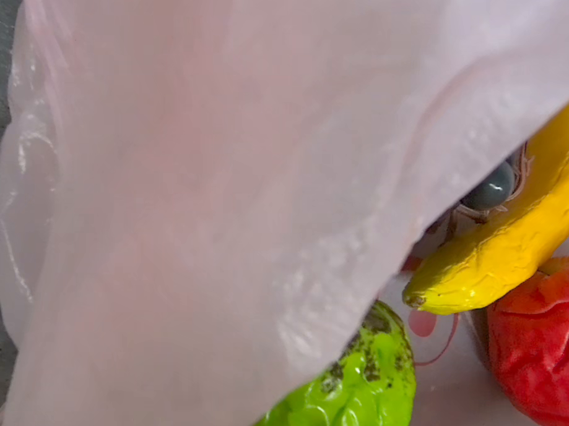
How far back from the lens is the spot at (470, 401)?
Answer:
Approximately 20.6 cm.
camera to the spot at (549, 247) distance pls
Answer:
Estimated at 18.7 cm.
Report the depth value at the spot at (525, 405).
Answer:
Its depth is about 18.6 cm.
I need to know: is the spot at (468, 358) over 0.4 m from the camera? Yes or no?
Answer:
No
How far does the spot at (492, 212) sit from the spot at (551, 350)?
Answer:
Somewhere around 5.4 cm.
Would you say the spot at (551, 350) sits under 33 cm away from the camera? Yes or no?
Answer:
Yes
